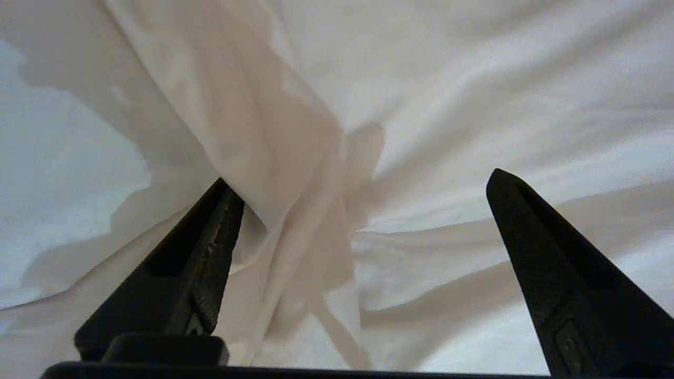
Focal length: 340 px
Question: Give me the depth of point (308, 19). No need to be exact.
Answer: 187mm

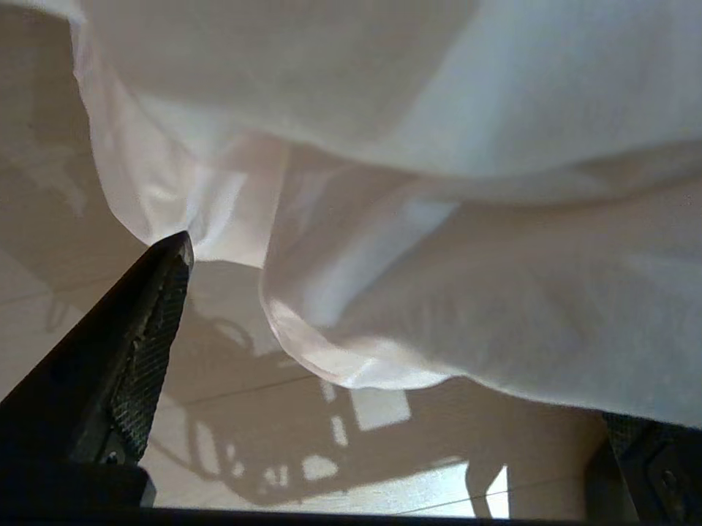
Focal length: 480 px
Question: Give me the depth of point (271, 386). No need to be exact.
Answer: 637mm

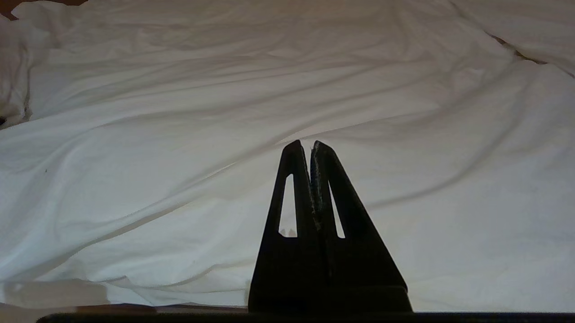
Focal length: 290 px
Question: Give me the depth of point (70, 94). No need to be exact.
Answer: 478mm

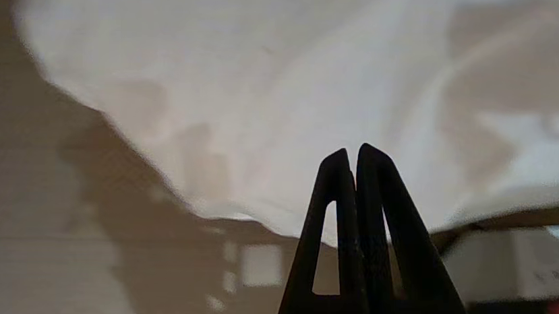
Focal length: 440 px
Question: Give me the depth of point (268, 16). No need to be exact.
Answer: 341mm

